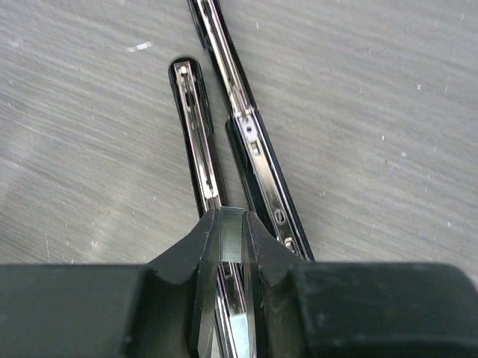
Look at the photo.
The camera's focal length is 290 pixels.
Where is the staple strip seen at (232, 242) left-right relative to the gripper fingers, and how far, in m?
right: 0.001 m

